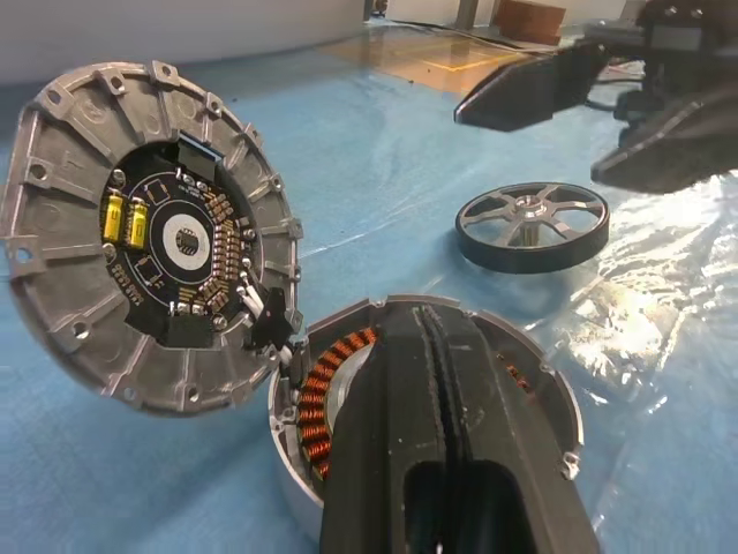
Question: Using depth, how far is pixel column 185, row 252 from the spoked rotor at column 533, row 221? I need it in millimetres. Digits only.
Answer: 182

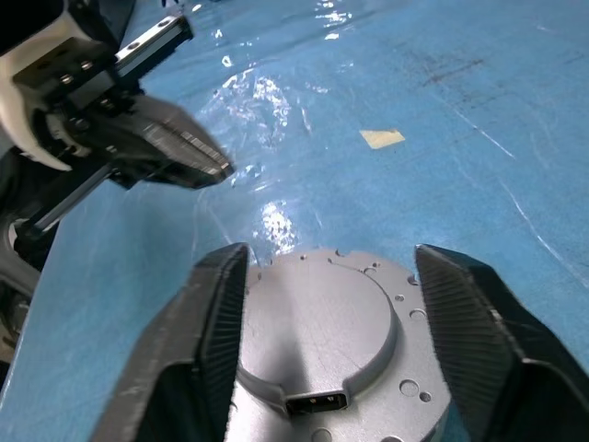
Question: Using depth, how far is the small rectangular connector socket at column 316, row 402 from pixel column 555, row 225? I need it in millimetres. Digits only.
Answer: 160

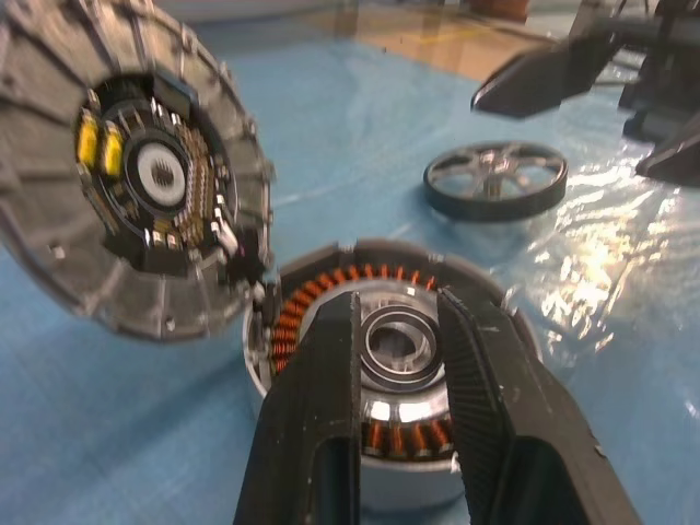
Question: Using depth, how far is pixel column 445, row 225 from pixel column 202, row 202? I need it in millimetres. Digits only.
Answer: 156

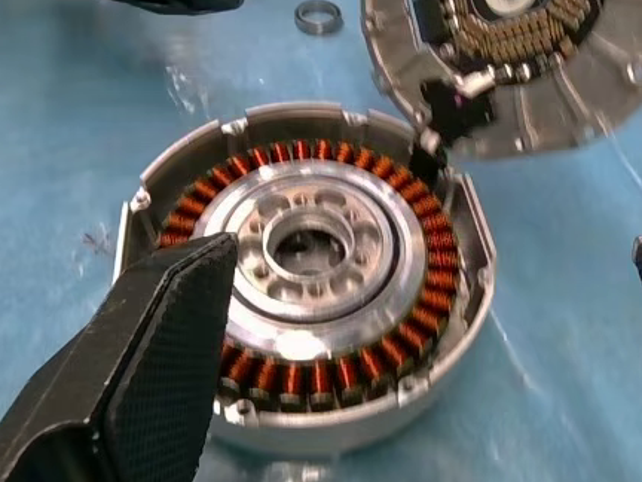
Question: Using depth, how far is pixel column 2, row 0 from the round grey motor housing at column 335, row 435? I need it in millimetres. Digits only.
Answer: 241

